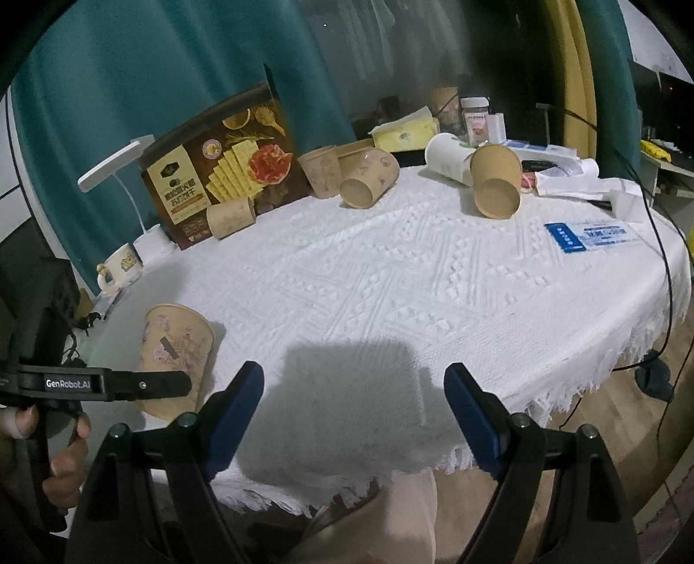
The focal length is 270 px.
> Tell me the distance from the viewpoint to pixel (429, 72).
Options: 36.7 cm | 67.1 cm
67.1 cm
> i need the depth for pixel (498, 440)
Options: 8.8 cm | 6.0 cm
6.0 cm
> Order pixel (337, 440) and pixel (343, 315) by distance to the camera: which is closest?
Options: pixel (337, 440) | pixel (343, 315)
pixel (337, 440)
> Which has the lower depth value, pixel (362, 198) or pixel (310, 341)?
Options: pixel (362, 198) | pixel (310, 341)
pixel (310, 341)
